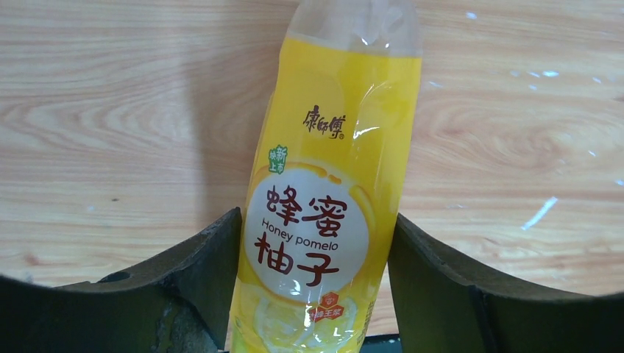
Prompt: Estimate how far from the lens the spot at (457, 273) is. Reply in plain English.
Response: Close to 8.0 centimeters.

Prompt: Estimate how far from the lens the spot at (66, 37) is. Reply in plain English.
Response: Close to 14.0 centimeters.

Prompt: Estimate how far from the lens the spot at (525, 187) is. Reply in plain English.
Response: Close to 23.0 centimeters.

Prompt: Estimate how far from the lens the spot at (497, 64) is. Reply in plain English.
Response: Close to 18.7 centimeters.

Prompt: Estimate how far from the lens the spot at (96, 15) is. Reply in plain English.
Response: Close to 14.0 centimeters.

Prompt: Estimate how far from the lens the spot at (155, 99) is. Reply in plain English.
Response: Close to 15.8 centimeters.

Prompt: I'd like the distance from the camera to the spot at (350, 207). Reply in plain English.
Response: 11.1 centimeters.

Prompt: Checking: how far is the spot at (155, 99) from the spot at (497, 64)? Reply in plain English.
Response: Estimated: 19.2 centimeters.

